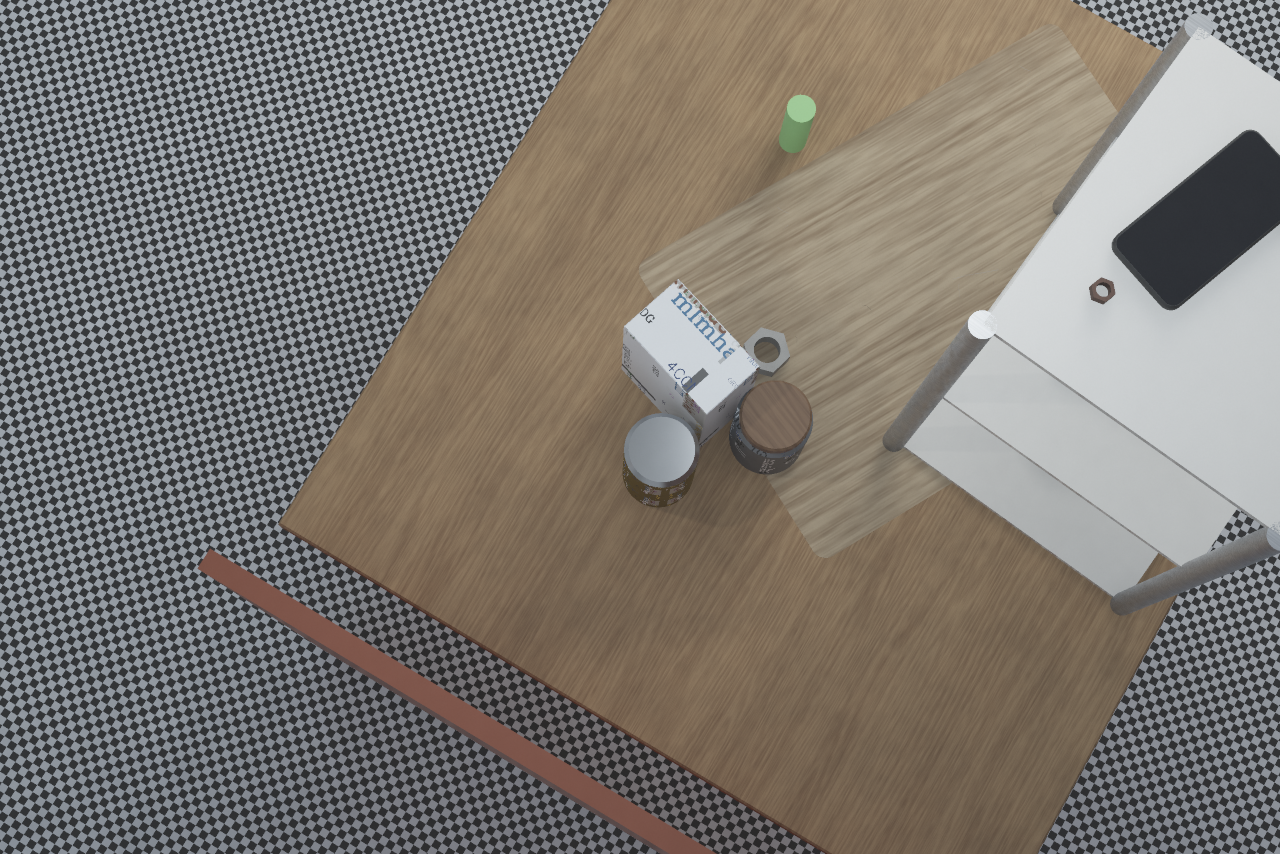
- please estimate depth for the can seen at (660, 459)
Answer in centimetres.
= 179
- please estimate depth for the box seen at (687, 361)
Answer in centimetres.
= 176
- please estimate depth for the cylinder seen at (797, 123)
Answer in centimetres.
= 189
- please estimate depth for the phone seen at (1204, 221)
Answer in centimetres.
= 149
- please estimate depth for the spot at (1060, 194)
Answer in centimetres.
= 194
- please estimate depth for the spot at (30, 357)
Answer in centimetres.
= 262
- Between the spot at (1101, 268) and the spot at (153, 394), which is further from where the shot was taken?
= spot at (153, 394)
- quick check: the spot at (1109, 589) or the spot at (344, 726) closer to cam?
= spot at (1109, 589)
